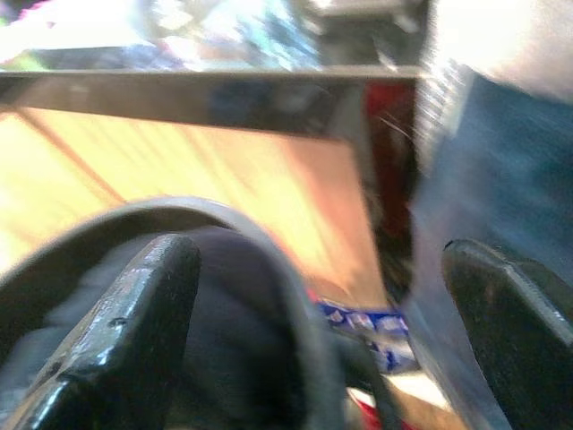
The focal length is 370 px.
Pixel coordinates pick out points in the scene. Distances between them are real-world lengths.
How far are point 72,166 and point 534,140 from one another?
1162 millimetres

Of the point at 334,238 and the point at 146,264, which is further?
the point at 334,238

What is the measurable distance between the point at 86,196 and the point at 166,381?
1097 mm

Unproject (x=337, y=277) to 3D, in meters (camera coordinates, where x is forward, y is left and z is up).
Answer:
(0.806, -0.105, -0.139)

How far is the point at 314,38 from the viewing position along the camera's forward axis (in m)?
0.428

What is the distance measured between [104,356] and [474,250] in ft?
0.272

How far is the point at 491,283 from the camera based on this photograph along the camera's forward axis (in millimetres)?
79

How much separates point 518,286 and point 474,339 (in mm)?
24

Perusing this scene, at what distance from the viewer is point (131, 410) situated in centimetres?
6.0

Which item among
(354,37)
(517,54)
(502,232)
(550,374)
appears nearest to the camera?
(550,374)

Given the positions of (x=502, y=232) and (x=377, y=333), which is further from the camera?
(x=377, y=333)

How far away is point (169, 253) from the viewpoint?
0.086 metres

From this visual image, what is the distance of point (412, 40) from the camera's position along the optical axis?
0.355 meters

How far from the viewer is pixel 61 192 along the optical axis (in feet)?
3.751

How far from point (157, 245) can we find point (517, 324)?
0.081 meters

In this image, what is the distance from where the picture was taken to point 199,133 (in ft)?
2.042

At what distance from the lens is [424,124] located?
0.296 metres

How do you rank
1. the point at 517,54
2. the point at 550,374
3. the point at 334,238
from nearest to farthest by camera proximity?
the point at 550,374 < the point at 517,54 < the point at 334,238

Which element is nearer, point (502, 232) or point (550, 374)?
point (550, 374)

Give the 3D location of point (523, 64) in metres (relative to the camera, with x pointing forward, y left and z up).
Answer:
(0.150, -0.097, 0.063)

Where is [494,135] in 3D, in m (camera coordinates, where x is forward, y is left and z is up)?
(0.205, -0.116, 0.045)

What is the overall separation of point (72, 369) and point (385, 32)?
0.409 metres

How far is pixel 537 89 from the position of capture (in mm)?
154
